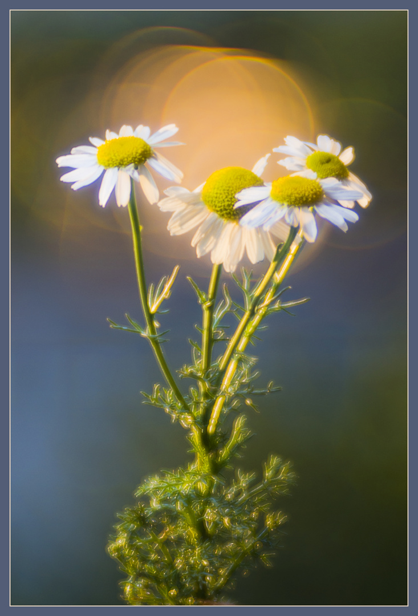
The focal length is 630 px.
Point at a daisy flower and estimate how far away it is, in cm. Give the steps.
Position in the image: (221, 217)
Edge pixels: (173, 186), (272, 255)
Apparent size = sqrt((272 - 173)^2 + (255 - 186)^2) = 121 px
Real size ≈ 2.4 cm
Distance from the camera = focal length * real size / apparent size = 630 * 2.4 / 121 = 12.5 cm
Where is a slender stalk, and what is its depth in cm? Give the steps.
Position in the image: (145, 300)
Edge pixels: (132, 179), (185, 409)
Apparent size = sqrt((185 - 132)^2 + (409 - 179)^2) = 236 px
Real size ≈ 4.7 cm
Distance from the camera = focal length * real size / apparent size = 630 * 4.7 / 236 = 12.5 cm
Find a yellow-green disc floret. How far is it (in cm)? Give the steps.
Position in the image: (227, 191)
Edge pixels: (211, 210), (247, 169)
Apparent size = sqrt((247 - 211)^2 + (210 - 169)^2) = 55 px
Real size ≈ 1.0 cm
Distance from the camera = focal length * real size / apparent size = 630 * 1.0 / 55 = 11.5 cm
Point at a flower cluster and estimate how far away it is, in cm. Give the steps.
Position in the image: (226, 190)
Edge pixels: (59, 166), (366, 205)
Apparent size = sqrt((366 - 59)^2 + (205 - 166)^2) = 309 px
Real size ≈ 6.1 cm
Distance from the camera = focal length * real size / apparent size = 630 * 6.1 / 309 = 12.4 cm
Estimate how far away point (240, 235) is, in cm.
12.3
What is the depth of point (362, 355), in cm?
17.0
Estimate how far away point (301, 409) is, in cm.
17.4
